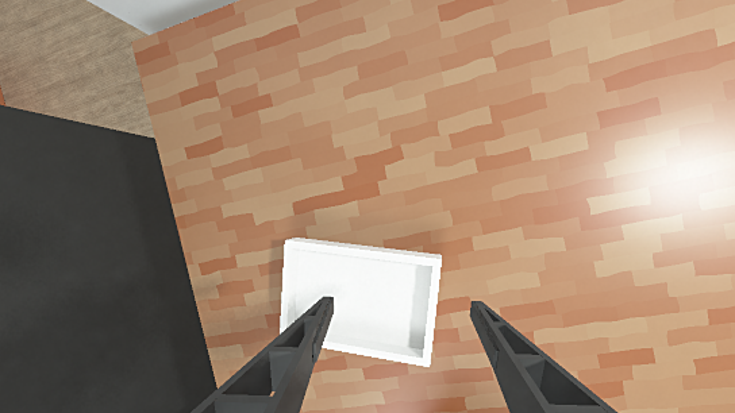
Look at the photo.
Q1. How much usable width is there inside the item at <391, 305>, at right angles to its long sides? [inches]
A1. about 2.8 in

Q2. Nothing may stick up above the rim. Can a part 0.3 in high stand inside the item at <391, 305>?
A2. yes

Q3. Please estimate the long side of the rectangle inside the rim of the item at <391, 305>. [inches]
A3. about 4.4 in

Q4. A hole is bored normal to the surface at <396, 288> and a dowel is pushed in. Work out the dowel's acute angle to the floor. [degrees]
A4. about 90 deg

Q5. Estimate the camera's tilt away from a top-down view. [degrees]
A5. about 15 deg

